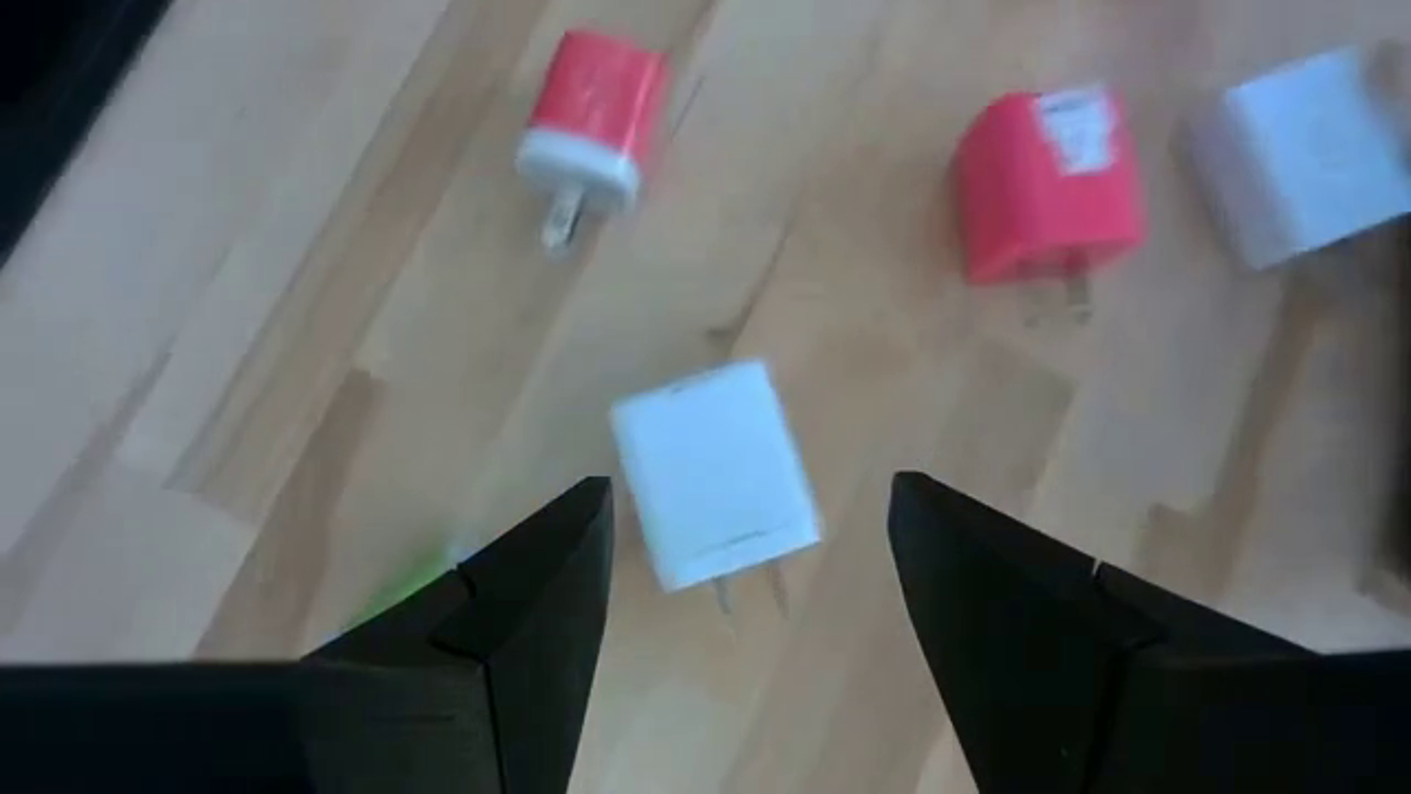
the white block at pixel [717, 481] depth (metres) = 0.16
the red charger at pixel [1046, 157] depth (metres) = 0.17
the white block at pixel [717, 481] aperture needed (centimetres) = 4
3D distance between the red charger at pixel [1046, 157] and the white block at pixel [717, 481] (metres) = 0.11
